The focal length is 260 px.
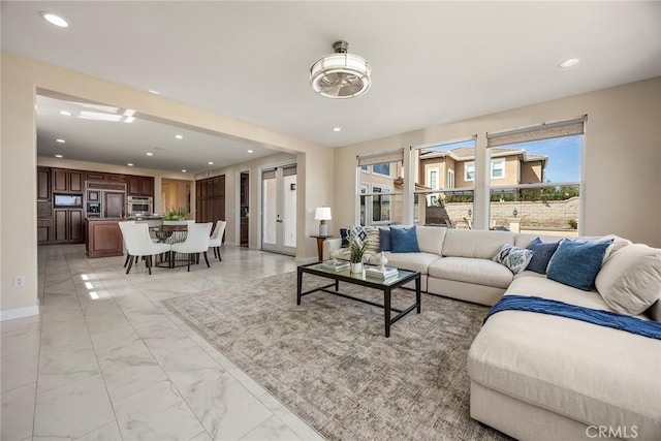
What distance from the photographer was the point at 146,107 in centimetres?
344

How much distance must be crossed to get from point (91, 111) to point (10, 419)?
4.46 m

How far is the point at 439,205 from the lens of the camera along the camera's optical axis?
4.77 m

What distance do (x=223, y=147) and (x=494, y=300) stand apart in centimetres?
611

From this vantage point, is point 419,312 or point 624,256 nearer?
point 624,256

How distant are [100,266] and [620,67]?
8269mm

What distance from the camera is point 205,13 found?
2.04m

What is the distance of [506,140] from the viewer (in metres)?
3.96

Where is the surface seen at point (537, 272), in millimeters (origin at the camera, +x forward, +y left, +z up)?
(2859, -2274, -567)

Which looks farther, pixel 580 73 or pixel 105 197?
pixel 105 197

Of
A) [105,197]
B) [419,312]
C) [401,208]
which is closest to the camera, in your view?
[419,312]

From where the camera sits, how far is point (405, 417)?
1.42 meters

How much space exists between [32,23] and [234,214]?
6372 millimetres

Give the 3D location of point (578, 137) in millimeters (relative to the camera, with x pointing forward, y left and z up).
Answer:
(3502, -3340, 1111)

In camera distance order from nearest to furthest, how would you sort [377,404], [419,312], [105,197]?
[377,404]
[419,312]
[105,197]

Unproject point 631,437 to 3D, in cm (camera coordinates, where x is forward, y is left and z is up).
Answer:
(101, -116, -84)

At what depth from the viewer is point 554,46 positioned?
2406 mm

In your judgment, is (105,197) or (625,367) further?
(105,197)

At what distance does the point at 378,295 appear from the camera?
3400 mm

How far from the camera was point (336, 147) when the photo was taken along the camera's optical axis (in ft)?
20.5

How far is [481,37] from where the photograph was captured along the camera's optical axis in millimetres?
2293

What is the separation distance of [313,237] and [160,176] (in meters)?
7.50

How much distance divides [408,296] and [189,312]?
2604mm
